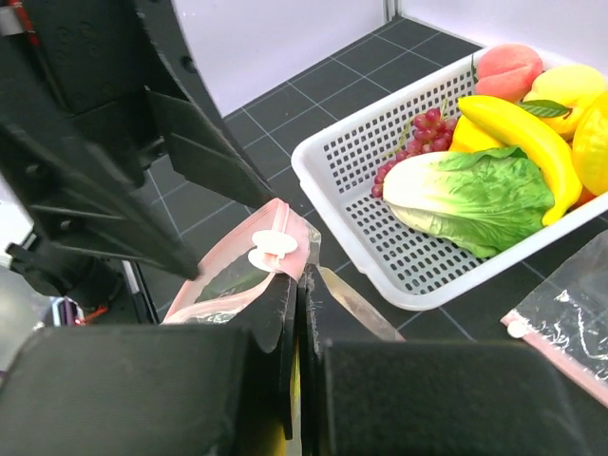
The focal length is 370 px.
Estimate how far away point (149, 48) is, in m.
0.169
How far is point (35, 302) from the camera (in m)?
0.571
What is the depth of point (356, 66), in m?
0.722
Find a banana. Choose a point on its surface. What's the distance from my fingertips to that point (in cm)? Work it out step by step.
Where the fingertips would meet: pixel (298, 272), depth ≈ 14.9 cm
Banana: pixel (497, 116), depth ≈ 38.7 cm
Ahead = object depth - fingertip depth = 38.7 - 14.9 = 23.8 cm
Right of the fingertips ≈ 20.4 cm
Down from the fingertips ≈ -13.5 cm
Straight-line distance = sqrt(ahead^2 + right^2 + down^2) = sqrt(23.8^2 + 20.4^2 + (-13.5)^2) = 34.1 cm
